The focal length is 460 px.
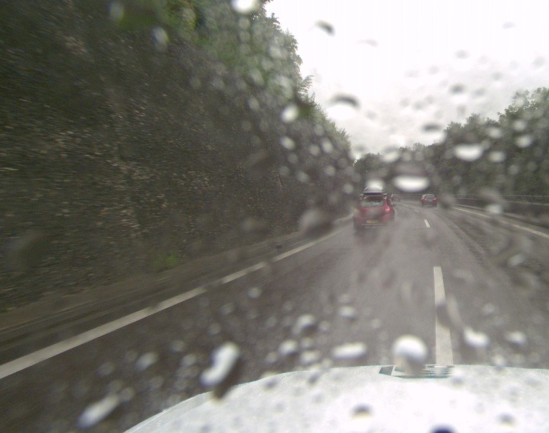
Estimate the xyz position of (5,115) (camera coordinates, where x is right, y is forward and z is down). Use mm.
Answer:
(-3698, 8098, -1491)

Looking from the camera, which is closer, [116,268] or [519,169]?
[116,268]

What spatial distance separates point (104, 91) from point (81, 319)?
5.18m

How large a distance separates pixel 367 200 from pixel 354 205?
583mm

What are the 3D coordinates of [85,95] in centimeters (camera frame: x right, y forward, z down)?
(-329, 987, -227)

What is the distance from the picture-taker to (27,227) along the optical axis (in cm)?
784

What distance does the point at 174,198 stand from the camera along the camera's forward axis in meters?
11.5

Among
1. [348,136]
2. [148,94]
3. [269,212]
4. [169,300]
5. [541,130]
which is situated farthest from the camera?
[348,136]

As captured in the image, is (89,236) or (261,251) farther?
(261,251)

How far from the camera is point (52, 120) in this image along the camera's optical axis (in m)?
8.92

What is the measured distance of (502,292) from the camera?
6.48 m

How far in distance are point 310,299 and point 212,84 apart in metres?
10.9

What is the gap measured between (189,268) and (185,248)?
1081mm

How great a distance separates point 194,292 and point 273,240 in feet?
26.8

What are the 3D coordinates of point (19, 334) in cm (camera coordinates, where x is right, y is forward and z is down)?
(-267, 631, 128)

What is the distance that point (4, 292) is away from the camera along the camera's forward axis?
723 centimetres

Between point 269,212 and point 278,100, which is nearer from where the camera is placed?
point 269,212

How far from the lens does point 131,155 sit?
10.5 metres

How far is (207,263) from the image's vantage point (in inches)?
432

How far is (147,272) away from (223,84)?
9.09 m

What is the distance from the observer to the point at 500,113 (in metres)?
45.2

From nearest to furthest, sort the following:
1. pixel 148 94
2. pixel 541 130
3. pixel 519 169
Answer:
pixel 148 94 → pixel 541 130 → pixel 519 169

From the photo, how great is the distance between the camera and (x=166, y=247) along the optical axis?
34.8 ft
